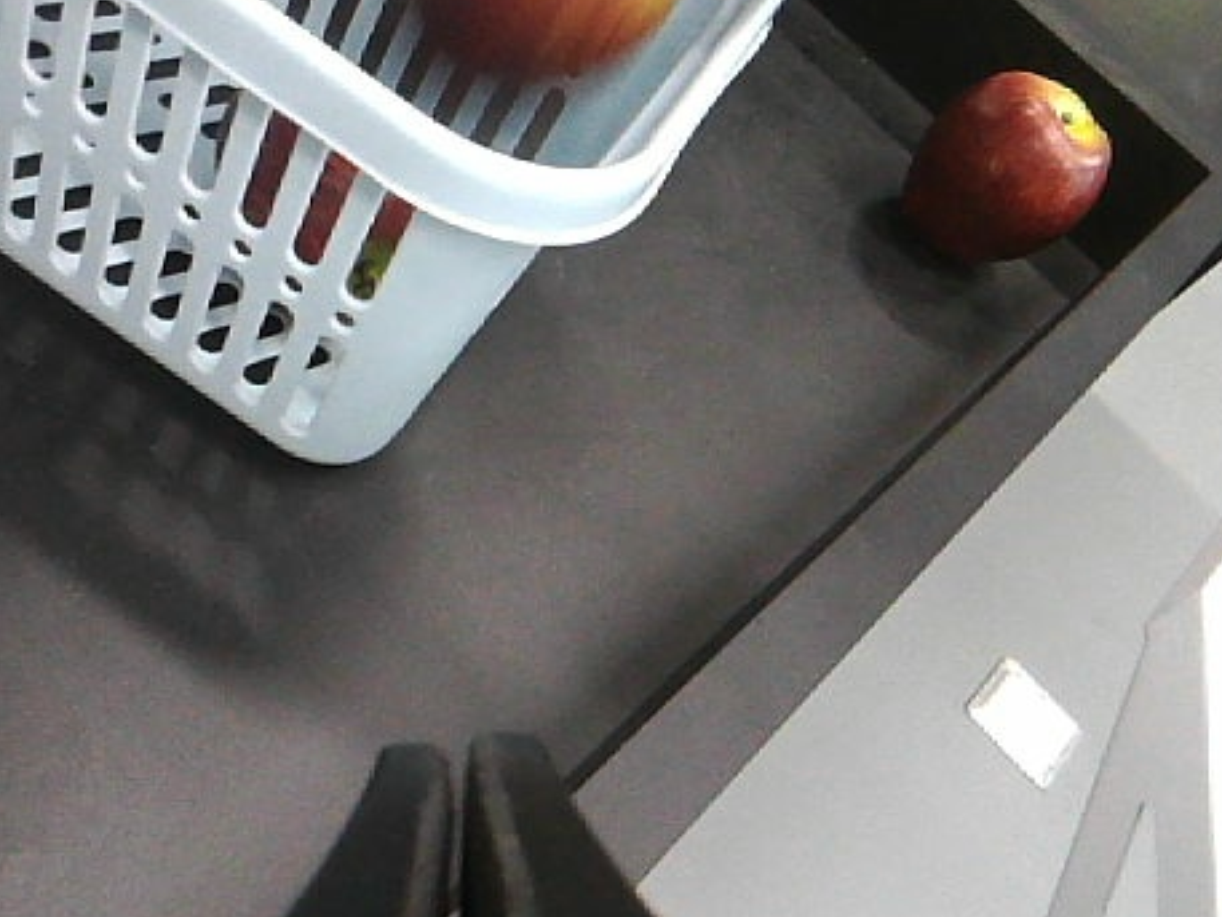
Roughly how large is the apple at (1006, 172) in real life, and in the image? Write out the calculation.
True size ~ 7.5 cm
Edge pixels: (943, 109), (1066, 232)
Size in the image = sqrt((1066 - 943)**2 + (232 - 109)**2) = 174 px
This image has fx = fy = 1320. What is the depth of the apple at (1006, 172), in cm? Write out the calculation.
Distance = focal length * true size / size in the image = 1320 * 7.5 / 174 = 56.9 cm
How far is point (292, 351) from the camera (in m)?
0.363
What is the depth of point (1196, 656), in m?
0.416
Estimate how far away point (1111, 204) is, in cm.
64.4
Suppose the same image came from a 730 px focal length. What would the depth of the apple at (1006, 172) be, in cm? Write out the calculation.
Distance = focal length * true size / size in the image = 730 * 7.5 / 174 = 31.5 cm
